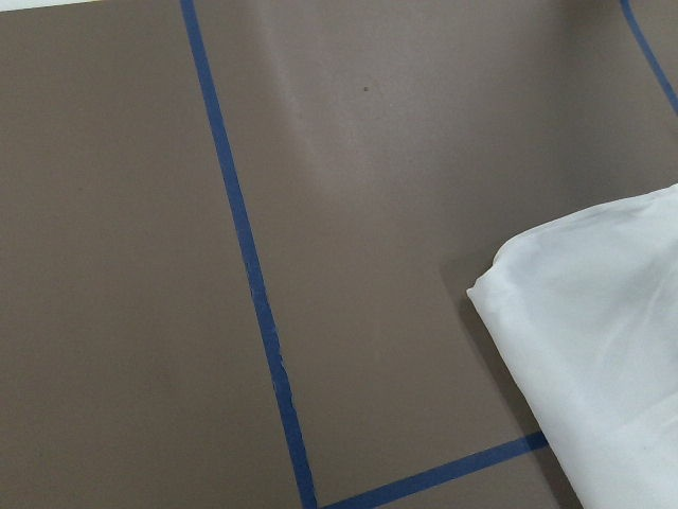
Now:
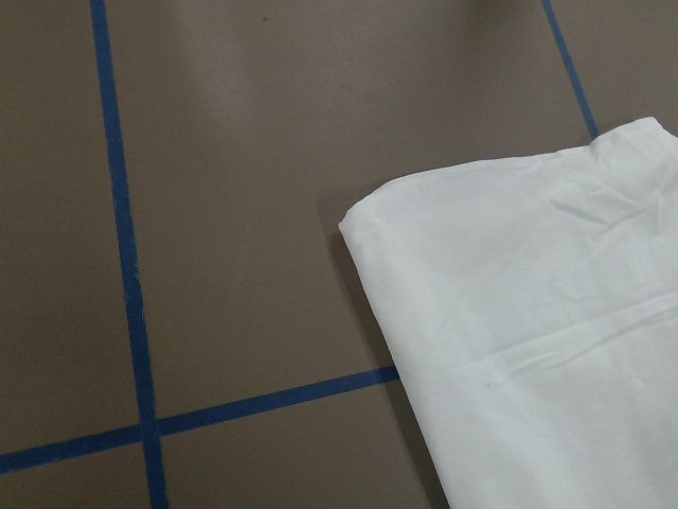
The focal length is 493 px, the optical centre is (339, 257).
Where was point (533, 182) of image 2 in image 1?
[654, 222]
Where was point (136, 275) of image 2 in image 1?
[281, 362]
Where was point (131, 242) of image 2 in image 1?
[273, 329]
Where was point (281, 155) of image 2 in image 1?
[399, 225]
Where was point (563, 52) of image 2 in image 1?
[662, 80]
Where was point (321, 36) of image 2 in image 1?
[421, 99]
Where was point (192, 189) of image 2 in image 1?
[321, 270]
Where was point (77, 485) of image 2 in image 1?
out of view
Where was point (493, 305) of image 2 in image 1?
[633, 359]
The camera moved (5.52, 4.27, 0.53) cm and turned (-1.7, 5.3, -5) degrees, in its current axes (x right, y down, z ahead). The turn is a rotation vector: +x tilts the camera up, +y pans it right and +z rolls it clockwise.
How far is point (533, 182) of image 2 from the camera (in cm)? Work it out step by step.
Match in image 1: (654, 222)
Lens distortion: small
With the camera's turn undone = (654, 222) rotated by (1.7, -5.3, 5) degrees = (596, 234)
Disparity in x = 596 - 533 = 63 px
Pixels from centre = 596 - 339 = 257 px
Depth = (focal length * move right - pixels from centre * move ahead) / disparity = (493 * 5.52 - 257 * 0.53) / 63 = (2721.36 - 136.21) / 63 = 2585.15 / 63 = 41.0 cm
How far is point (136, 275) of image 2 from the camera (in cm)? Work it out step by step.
Match in image 1: (281, 362)
Lens distortion: small
With the camera's turn undone = (281, 362) rotated by (1.7, -5.3, 5) degrees = (226, 341)
Disparity in x = 226 - 136 = 90 px
Pixels from centre = 226 - 339 = -113 px
Depth = (focal length * move right - pixels from centre * move ahead) / disparity = (493 * 5.52 - (-113) * 0.53) / 90 = (2721.36 - (-59.89)) / 90 = 2781.25 / 90 = 30.9 cm
